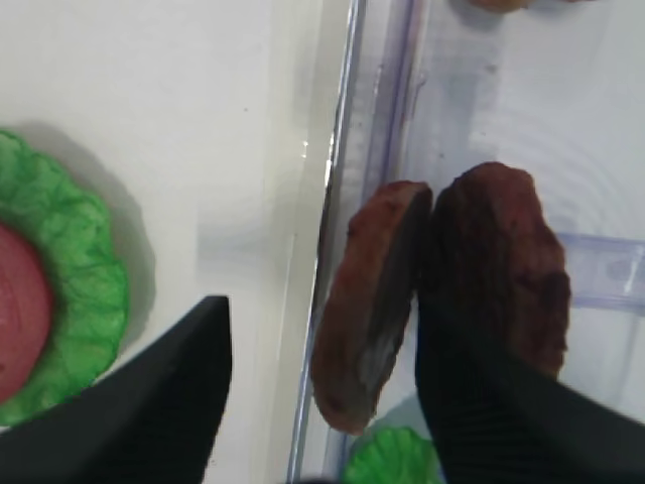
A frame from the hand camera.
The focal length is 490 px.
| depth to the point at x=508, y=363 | 9 cm |
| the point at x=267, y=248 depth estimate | 22 cm |
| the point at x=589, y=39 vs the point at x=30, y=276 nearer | the point at x=30, y=276 |
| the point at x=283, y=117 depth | 21 cm |
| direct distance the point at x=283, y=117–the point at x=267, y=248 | 6 cm |
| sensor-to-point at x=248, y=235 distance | 22 cm |
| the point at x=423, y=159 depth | 22 cm |
